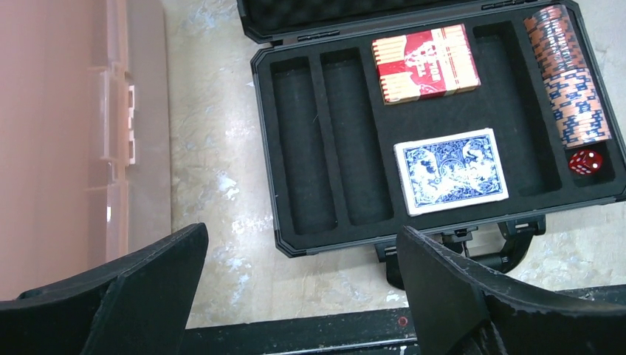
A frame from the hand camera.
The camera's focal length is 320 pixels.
(1) Side of the red die with respect to the end effector: left or right? Answer in a sentence.
Solution: Pretty sure it's right.
(2) how far sideways is the case at 331,129 from the tool tip
Tell me briefly.
Solution: Should be 2.1 cm to the right.
(3) Depth to the case at 331,129, please. Tell me briefly.
Solution: 30.5 cm.
(4) Measured only along the gripper's pointing direction, how far away from the fingertips is the red die? Tell me briefly.
Solution: 12.9 cm.
